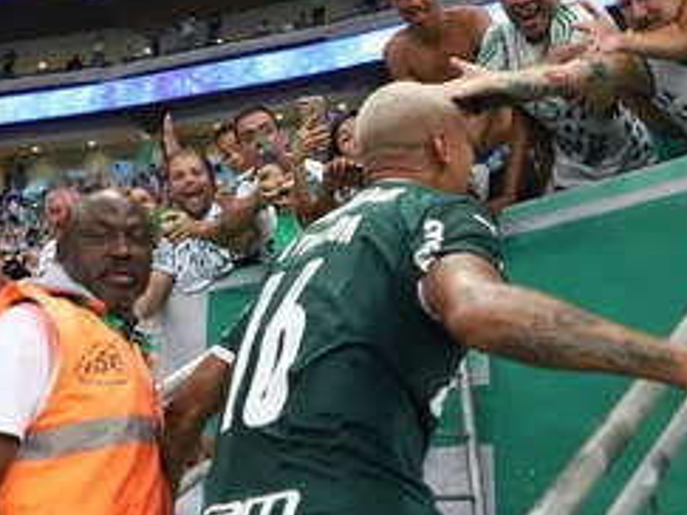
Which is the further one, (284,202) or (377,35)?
(377,35)

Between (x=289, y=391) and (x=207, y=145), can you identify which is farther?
(x=207, y=145)

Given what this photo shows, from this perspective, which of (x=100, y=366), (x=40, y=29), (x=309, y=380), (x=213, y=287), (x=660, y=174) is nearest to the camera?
(x=309, y=380)

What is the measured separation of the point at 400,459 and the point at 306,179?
263 centimetres

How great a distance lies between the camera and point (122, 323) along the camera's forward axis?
2.46 m

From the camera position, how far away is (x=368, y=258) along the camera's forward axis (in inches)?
74.8

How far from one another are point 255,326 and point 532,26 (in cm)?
218

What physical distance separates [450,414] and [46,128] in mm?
26404

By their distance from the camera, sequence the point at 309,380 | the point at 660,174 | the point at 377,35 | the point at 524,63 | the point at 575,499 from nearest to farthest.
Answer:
the point at 575,499
the point at 309,380
the point at 660,174
the point at 524,63
the point at 377,35

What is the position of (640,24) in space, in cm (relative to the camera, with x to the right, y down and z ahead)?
(90, -71, 330)

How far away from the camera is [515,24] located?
388cm

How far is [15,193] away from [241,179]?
2183 centimetres

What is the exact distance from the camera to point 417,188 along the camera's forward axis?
6.39ft

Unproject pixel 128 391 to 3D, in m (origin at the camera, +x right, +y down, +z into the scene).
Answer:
(-0.44, 0.27, 2.21)

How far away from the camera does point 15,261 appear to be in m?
6.61

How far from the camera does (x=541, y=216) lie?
3404 millimetres

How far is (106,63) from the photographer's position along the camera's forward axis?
28287 mm

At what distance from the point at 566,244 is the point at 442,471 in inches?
34.1

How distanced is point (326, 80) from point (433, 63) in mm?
20193

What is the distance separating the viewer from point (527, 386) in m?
3.39

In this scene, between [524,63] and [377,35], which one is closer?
[524,63]

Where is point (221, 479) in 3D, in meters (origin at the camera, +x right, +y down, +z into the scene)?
(-0.22, 0.39, 1.95)

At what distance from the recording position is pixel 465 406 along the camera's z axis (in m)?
3.52
